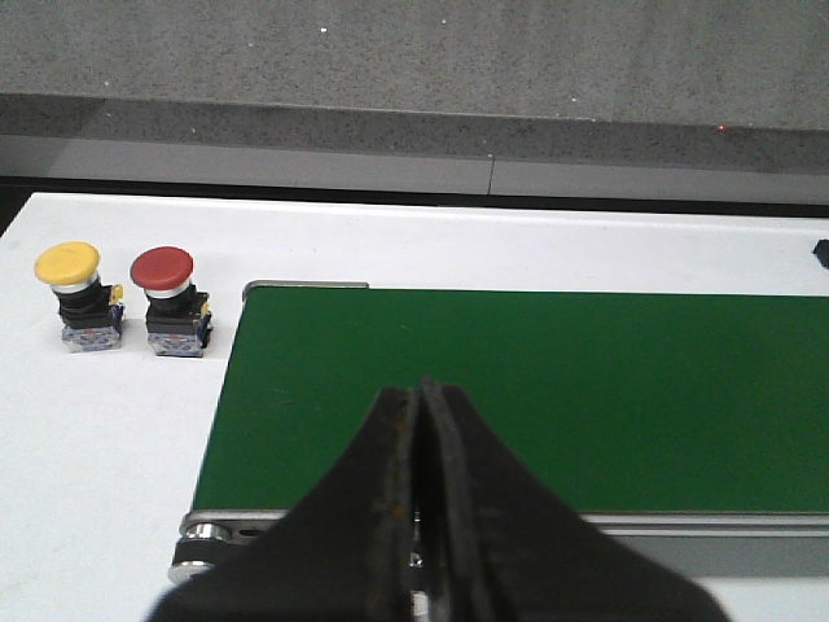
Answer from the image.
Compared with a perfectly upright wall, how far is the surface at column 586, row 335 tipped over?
Approx. 90°.
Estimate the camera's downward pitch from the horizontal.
Approx. 46°.
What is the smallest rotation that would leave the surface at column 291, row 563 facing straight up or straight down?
Approx. 42°.
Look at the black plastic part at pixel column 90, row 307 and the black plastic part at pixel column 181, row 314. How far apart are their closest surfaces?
Approx. 28mm.
